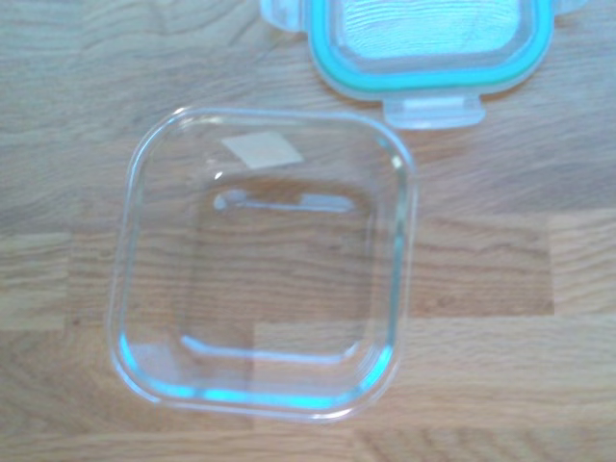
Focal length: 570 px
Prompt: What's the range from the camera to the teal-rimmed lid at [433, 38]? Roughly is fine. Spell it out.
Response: three hundred thirteen millimetres

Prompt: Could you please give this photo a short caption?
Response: Clear food container and its lid

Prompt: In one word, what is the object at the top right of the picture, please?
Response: Lid

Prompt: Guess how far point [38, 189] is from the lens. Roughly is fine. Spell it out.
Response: three hundred seventeen millimetres

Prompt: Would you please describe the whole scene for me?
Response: An empty, clear square container with rounded corners sits on a wood-patterned surface. A clear lid with a teal seal and clip-on flaps lies beyond it, partly cut off by the top of the picture. The photo is slightly blurry.

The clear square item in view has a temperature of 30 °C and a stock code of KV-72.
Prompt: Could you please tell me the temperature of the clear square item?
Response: 30 °C

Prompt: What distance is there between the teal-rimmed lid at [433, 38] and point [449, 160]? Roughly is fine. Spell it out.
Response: sixty-eight millimetres

